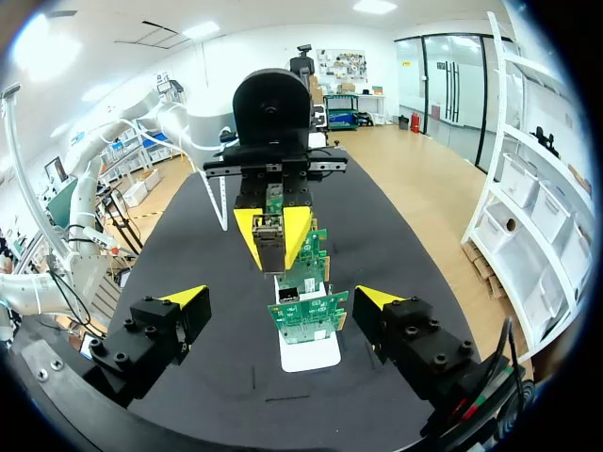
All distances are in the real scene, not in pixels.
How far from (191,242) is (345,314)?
15.87 inches

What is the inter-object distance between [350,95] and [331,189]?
3824 mm

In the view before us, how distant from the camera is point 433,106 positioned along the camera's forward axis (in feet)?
9.039

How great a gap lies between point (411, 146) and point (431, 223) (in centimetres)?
193.6

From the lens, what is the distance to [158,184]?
2872 millimetres

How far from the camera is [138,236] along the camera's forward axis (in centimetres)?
179.1

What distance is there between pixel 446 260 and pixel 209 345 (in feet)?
4.749

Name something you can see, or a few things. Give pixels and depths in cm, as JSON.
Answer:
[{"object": "port", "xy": [286, 296], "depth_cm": 14.5}]

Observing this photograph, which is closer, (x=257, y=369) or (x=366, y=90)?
(x=257, y=369)

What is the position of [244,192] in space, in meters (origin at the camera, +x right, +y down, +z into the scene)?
(-0.039, -0.024, 0.169)

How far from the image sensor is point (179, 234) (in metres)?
0.476

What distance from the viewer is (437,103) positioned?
2.606 meters

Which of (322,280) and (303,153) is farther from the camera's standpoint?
(322,280)

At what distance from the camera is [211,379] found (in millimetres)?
198

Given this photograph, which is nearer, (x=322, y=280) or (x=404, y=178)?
(x=322, y=280)

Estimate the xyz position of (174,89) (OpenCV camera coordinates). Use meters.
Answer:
(-2.461, -2.803, 3.073)

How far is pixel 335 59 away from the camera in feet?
9.869

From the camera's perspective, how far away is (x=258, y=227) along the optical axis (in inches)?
4.72
